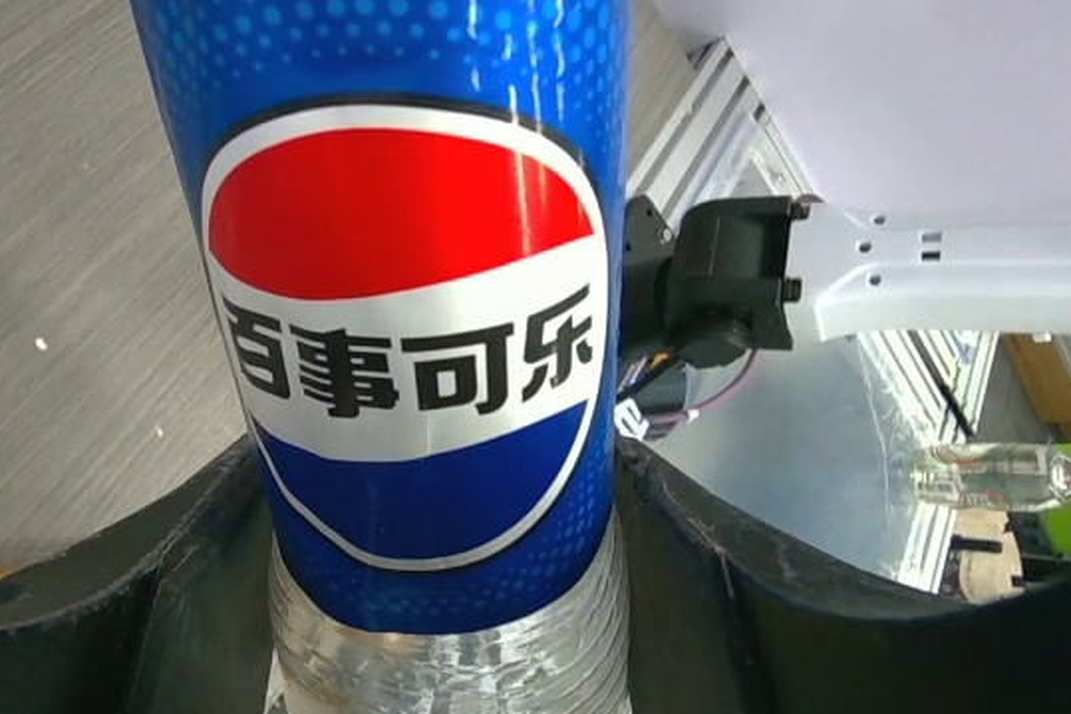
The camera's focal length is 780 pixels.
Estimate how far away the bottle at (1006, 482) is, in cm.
74.6
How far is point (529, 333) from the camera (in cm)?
7.6
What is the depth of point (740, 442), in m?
0.63
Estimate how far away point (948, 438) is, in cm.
88.9
